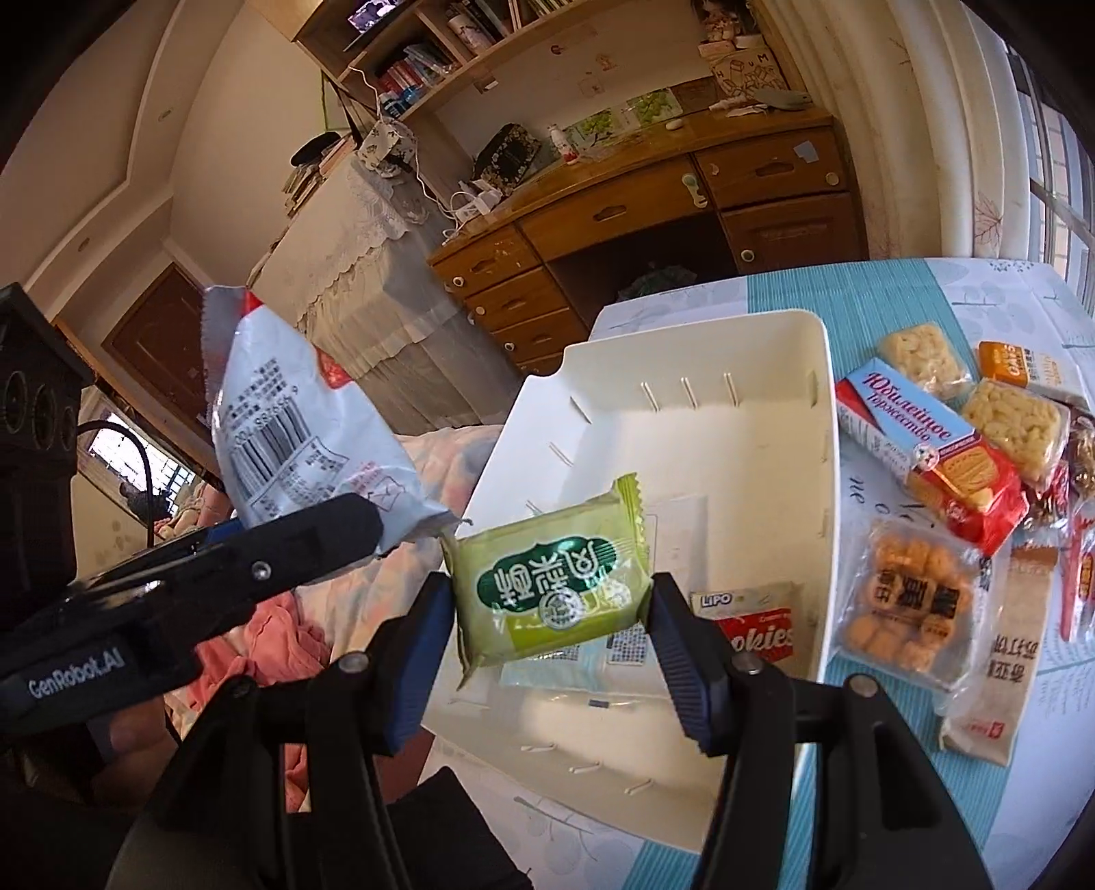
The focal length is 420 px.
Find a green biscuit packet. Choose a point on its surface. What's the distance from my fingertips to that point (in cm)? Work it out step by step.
Where the fingertips would meet: at (552, 586), depth ≈ 12.9 cm
Green biscuit packet: at (555, 582), depth ≈ 11.0 cm
Forward = object depth - fingertip depth = 11.0 - 12.9 = -1.9 cm
Right of the fingertips ≈ 0.1 cm
Down from the fingertips ≈ -0.7 cm
Total distance = √(forward² + right² + down²) = √((-1.9)² + 0.1² + (-0.7)²) = 2.0 cm
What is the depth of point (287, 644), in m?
0.622
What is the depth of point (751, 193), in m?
0.696
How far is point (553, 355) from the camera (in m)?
1.371
